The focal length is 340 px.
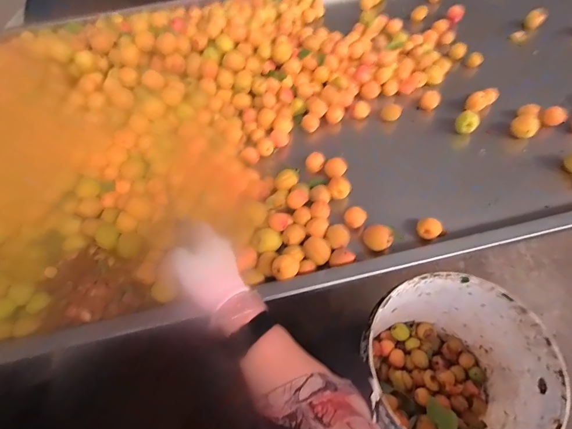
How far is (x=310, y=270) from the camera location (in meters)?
0.571

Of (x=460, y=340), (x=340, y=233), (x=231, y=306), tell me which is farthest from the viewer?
(x=460, y=340)

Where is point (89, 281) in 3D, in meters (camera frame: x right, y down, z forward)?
(-0.340, 0.116, 0.585)

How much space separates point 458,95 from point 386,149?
26.5 centimetres

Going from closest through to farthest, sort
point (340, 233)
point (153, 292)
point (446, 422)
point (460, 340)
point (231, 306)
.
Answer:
point (231, 306)
point (153, 292)
point (340, 233)
point (446, 422)
point (460, 340)

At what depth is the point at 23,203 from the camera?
672mm

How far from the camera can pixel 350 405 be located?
355mm

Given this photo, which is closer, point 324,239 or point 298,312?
point 324,239

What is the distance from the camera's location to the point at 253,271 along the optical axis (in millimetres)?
586

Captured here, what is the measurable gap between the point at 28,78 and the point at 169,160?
1.246 feet

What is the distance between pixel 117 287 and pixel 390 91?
0.734 metres

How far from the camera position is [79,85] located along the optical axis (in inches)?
28.98

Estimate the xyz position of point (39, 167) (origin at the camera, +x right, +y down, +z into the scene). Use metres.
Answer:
(-0.506, -0.097, 0.695)

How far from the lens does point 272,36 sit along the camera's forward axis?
32.96 inches

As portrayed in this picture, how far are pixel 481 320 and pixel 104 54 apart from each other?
1005 mm

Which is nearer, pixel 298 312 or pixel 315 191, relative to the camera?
pixel 315 191

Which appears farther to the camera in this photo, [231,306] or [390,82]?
[390,82]

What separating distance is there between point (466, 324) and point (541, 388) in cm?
20.5

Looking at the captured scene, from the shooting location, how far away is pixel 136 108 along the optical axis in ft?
2.415

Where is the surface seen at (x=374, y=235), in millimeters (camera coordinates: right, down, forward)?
(157, 38, 603)

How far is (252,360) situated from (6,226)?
59.1 centimetres

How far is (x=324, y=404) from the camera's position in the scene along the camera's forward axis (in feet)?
1.125

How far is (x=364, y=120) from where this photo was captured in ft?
2.628
